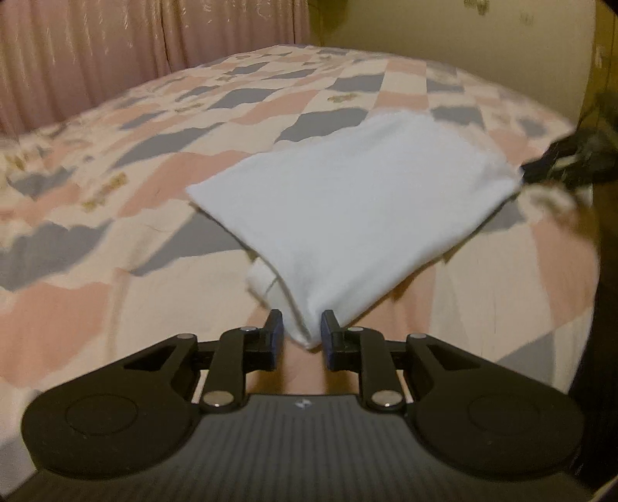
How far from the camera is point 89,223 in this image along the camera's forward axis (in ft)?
0.96

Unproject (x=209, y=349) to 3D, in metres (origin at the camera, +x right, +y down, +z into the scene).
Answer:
(-0.032, 0.036, 0.091)

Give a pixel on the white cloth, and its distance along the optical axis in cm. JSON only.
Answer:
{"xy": [348, 201], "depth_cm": 25.4}

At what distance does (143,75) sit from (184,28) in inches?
15.71

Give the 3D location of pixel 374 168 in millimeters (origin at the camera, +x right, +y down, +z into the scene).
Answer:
(77, -83, 295)

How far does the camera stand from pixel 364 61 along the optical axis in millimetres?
743

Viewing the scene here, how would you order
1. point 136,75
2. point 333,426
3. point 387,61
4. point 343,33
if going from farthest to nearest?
point 343,33 > point 136,75 > point 387,61 > point 333,426

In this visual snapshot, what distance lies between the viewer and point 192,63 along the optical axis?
151.1cm

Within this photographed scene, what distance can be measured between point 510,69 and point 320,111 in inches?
69.03

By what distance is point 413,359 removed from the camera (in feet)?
0.26

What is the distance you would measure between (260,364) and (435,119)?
0.52 meters

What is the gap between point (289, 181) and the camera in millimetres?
281

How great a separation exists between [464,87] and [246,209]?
833mm

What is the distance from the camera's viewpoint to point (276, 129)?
0.45 m

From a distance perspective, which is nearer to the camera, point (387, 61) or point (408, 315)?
point (408, 315)

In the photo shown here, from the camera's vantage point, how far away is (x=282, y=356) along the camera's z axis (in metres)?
0.16

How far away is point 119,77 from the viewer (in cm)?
125.1

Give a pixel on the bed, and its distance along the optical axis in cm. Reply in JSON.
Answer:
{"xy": [116, 270], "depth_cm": 21.0}

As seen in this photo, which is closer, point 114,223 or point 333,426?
point 333,426
